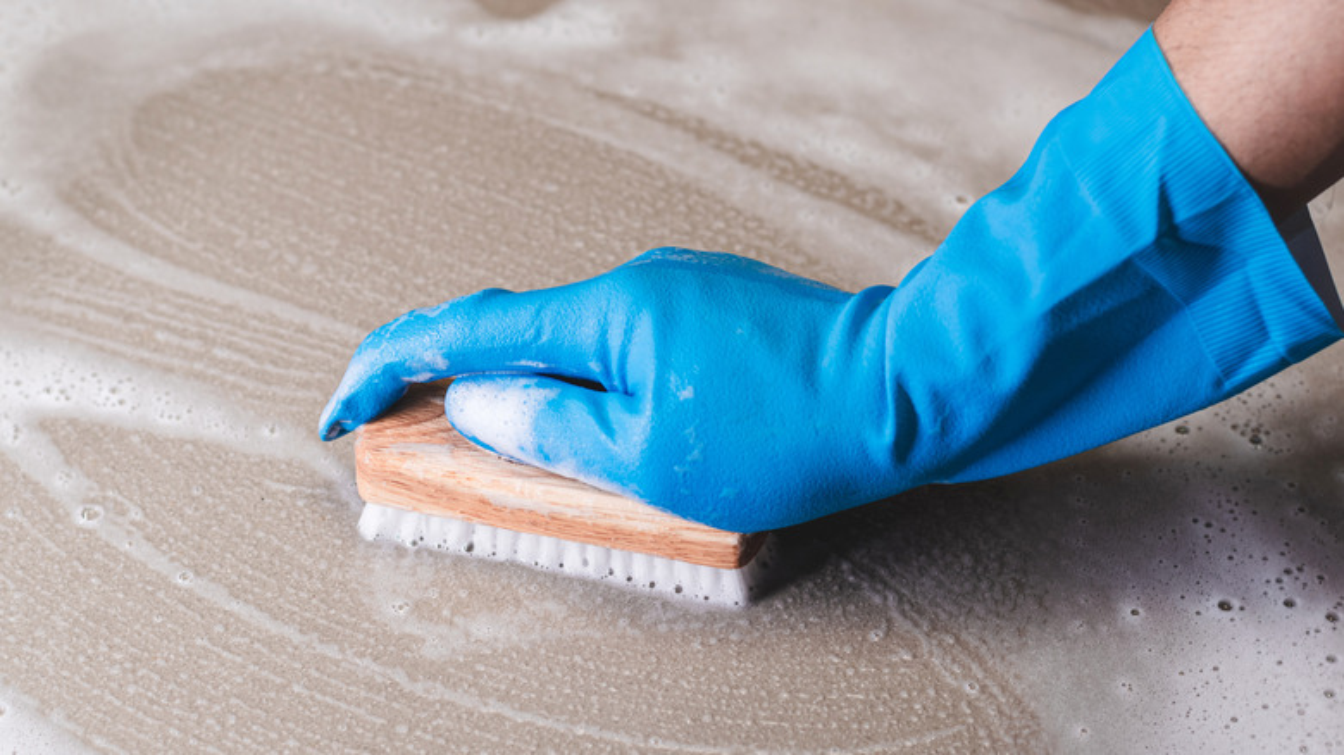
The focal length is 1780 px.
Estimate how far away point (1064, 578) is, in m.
0.577
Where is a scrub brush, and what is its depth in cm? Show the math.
Pixel: (535, 514)
Edges: (355, 455), (762, 583)
Size in pixels = √((762 − 355)² + (583 − 455)²) = 427 px
Physical size ≈ 13.5 cm
Distance = focal length × physical size / size in pixels = 1780 × 13.5 / 427 = 56.3 cm
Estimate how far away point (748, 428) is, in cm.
52.0
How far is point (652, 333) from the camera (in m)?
0.526
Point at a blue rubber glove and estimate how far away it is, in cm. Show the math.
Pixel: (907, 362)
Edges: (321, 431), (1286, 259)
Size in pixels = √((1286 − 321)² + (431 − 259)²) = 980 px
Physical size ≈ 28.4 cm
Distance = focal length × physical size / size in pixels = 1780 × 28.4 / 980 = 51.6 cm
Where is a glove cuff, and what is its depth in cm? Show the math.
Pixel: (1200, 223)
Edges: (1113, 68), (1286, 364)
Size in pixels = √((1286 − 1113)² + (364 − 68)²) = 343 px
Physical size ≈ 9.2 cm
Distance = focal length × physical size / size in pixels = 1780 × 9.2 / 343 = 47.7 cm
